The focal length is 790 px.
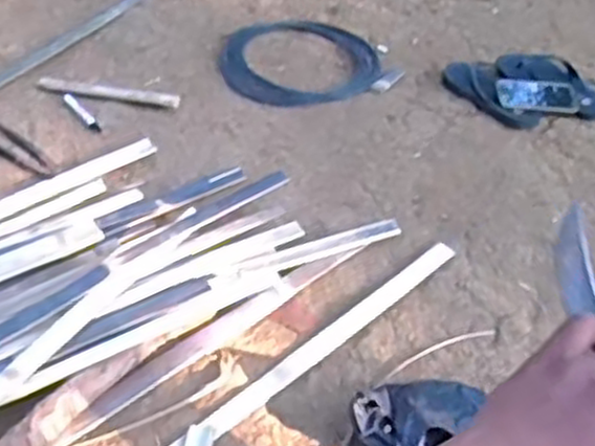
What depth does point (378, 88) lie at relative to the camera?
169.7 cm

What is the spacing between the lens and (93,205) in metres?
1.30

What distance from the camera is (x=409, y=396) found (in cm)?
99.3

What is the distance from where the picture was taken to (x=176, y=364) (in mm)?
1085

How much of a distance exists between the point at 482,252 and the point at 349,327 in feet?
0.94

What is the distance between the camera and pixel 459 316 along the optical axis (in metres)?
1.21

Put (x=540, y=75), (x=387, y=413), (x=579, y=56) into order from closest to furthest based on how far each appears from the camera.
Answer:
(x=387, y=413) < (x=540, y=75) < (x=579, y=56)

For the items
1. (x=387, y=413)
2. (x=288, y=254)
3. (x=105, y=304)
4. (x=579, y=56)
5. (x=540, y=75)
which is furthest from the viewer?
(x=579, y=56)

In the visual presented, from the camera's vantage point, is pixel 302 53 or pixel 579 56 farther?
pixel 579 56

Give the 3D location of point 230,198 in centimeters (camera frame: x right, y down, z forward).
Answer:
(-11.0, -4.1, 131.2)

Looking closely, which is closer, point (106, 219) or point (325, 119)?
point (106, 219)

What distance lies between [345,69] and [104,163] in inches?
24.40

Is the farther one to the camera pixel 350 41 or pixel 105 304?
pixel 350 41

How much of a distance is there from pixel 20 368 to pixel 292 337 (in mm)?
367

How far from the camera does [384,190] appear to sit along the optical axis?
142.9 cm

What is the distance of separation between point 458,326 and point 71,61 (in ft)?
3.35

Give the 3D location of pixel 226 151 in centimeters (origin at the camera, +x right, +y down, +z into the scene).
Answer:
(-12.9, -13.1, 144.0)

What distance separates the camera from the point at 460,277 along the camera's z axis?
126.9 cm

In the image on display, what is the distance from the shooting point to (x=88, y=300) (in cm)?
107.8

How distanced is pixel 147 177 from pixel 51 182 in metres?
0.16

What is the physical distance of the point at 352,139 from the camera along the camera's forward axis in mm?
1543

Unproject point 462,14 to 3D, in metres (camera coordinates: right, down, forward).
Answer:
(0.440, -0.557, 2.079)

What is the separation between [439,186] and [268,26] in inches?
25.54
